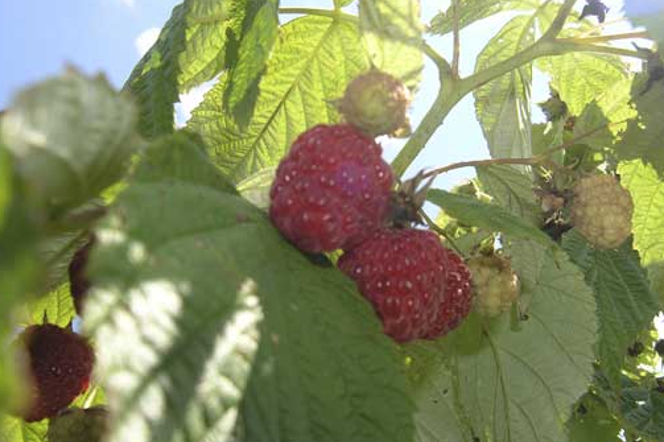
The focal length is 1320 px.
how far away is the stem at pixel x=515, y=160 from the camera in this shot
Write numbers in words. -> Twenty-three centimetres
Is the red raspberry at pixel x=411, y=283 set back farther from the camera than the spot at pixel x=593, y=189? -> No
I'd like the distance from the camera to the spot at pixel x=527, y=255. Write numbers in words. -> Twenty-four centimetres
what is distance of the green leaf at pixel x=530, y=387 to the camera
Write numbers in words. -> Twenty-four centimetres
